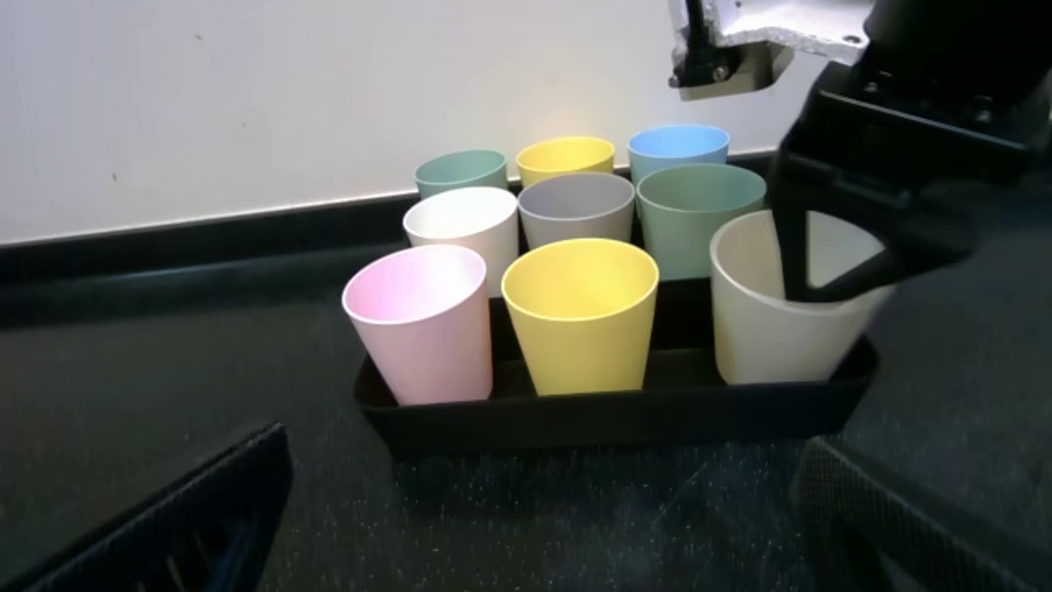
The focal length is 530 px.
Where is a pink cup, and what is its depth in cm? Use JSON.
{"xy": [421, 323], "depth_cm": 24.9}
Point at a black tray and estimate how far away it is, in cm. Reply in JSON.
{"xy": [609, 421], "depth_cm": 26.9}
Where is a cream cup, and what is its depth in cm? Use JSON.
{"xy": [786, 316], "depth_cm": 22.7}
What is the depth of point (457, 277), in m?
0.294
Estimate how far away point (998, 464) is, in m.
0.243
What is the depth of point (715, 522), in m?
0.240
